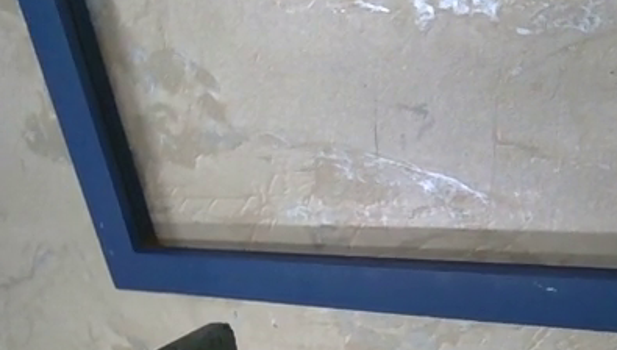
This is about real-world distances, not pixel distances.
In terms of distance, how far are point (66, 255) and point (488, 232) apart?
0.234 metres

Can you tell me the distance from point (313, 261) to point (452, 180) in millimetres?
66

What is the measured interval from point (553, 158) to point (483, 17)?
0.051m

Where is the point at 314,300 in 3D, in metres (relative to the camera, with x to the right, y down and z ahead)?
(0.003, 0.050, 0.273)

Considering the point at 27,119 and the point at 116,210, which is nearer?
the point at 116,210

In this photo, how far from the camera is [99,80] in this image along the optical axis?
0.312 metres

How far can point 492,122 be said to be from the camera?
0.225m

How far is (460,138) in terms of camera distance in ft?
0.768

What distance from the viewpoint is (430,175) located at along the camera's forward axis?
24.5 cm

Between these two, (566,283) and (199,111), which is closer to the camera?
(566,283)

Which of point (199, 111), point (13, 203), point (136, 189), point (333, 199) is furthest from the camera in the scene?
point (13, 203)

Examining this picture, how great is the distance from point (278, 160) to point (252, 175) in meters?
0.016

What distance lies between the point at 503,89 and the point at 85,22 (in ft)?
0.593

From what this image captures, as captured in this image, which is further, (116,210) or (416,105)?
(116,210)

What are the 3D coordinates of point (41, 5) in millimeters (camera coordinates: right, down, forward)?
(-102, -66, 295)

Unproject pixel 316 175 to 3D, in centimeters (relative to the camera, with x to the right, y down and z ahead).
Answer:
(0.4, 0.0, 27.4)

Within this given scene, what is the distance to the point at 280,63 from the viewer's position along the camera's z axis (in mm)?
265

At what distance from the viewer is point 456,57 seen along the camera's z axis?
22.5cm

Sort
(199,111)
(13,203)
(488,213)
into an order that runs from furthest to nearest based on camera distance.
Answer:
(13,203) → (199,111) → (488,213)

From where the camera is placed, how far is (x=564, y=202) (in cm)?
22.0

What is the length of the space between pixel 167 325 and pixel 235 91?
13.8cm

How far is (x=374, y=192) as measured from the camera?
261mm

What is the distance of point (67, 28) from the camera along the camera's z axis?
0.971 ft
